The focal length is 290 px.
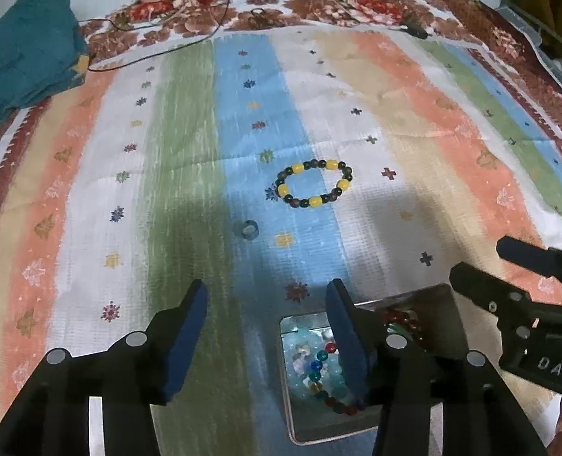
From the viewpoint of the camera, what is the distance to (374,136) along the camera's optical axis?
0.360 m

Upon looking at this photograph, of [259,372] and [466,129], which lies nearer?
[259,372]

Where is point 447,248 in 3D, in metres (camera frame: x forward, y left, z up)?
(0.279, -0.187, -0.025)

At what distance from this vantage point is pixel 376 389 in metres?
0.066

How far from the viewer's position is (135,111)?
0.396 metres

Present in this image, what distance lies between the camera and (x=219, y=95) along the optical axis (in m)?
0.412

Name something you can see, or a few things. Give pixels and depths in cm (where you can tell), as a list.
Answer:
- teal cloth (25, 55)
- striped cloth (422, 142): 35.8 cm
- metal tin (453, 316): 18.6 cm
- small ring (245, 229)
- yellow-and-dark bead bracelet (314, 184)

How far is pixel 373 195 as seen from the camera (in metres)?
0.313

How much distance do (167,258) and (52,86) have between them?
60.3cm

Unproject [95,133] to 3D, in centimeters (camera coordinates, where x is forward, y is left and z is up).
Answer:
(37.3, 30.0, 15.3)

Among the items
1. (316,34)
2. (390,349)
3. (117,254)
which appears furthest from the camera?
(316,34)

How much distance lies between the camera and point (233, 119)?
1.248ft

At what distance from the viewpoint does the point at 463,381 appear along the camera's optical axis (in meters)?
0.059

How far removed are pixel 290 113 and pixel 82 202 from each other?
0.313 m

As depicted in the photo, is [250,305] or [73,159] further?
[73,159]

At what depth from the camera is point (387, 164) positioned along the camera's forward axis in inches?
13.22

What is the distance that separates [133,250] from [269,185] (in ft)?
0.552

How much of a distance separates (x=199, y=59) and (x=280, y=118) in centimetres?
26.0
